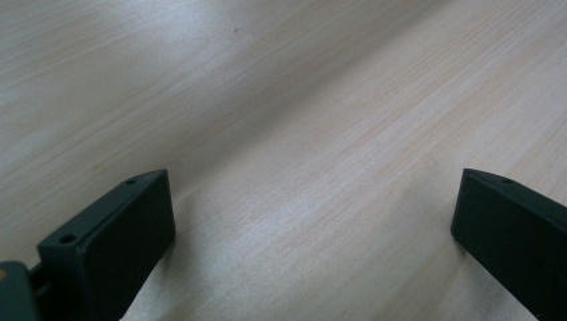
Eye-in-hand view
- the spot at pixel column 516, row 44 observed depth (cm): 18
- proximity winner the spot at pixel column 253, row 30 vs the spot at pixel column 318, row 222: spot at pixel column 318, row 222
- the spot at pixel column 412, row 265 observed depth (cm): 12
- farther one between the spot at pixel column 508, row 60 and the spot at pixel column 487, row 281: spot at pixel column 508, row 60
